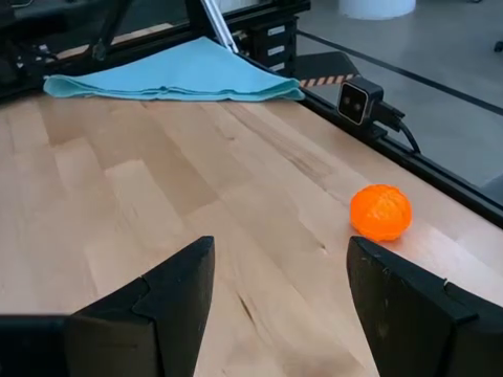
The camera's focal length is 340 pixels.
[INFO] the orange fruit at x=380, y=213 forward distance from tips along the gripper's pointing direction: 17 centimeters
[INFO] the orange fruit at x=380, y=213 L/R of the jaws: Right
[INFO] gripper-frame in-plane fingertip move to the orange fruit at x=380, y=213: Right 10 centimeters; down 6 centimeters
